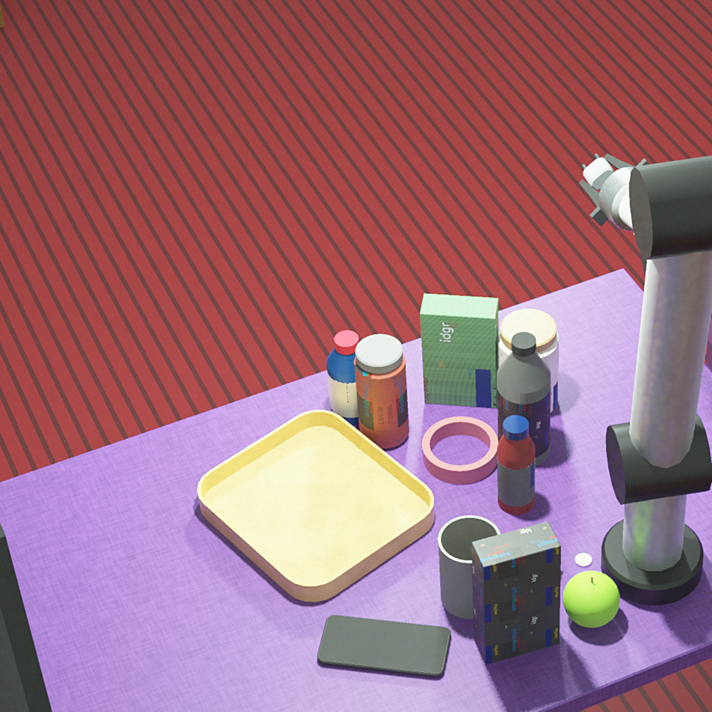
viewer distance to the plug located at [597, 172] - 2.3 meters
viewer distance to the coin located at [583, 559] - 2.4 meters
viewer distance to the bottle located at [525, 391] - 2.4 meters
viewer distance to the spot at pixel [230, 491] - 2.5 meters
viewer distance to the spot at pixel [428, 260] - 4.0 meters
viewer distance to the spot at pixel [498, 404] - 2.4 meters
